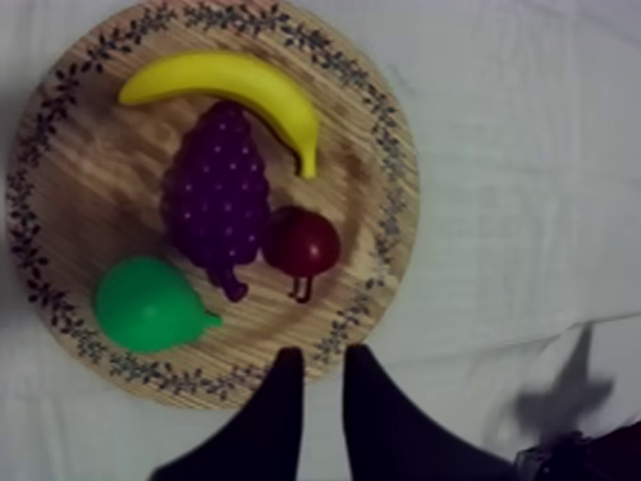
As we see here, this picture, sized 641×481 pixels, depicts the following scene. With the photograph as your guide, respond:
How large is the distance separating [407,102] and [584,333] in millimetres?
344

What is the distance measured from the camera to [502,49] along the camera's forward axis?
0.439 meters

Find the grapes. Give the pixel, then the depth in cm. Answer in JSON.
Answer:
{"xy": [218, 192], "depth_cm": 32.0}

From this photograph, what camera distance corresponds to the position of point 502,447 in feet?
1.622

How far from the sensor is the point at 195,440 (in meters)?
0.384

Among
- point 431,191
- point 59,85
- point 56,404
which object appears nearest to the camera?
point 59,85

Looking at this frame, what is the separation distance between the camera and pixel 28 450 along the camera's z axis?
0.341 m

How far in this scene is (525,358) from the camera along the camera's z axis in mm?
488

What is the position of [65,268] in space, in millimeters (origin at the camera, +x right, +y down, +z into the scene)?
(-189, 20, 334)

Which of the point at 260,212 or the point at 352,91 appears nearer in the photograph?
the point at 260,212

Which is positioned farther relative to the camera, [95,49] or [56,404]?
[56,404]

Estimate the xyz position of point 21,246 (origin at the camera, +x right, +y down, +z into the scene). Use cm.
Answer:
(-22.1, 0.4, 31.8)

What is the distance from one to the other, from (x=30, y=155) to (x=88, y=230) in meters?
0.073

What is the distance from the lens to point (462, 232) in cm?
44.4

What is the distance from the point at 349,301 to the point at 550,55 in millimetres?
336

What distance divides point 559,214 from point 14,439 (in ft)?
1.867

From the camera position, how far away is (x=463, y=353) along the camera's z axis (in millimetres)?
460

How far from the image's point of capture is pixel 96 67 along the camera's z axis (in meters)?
0.323
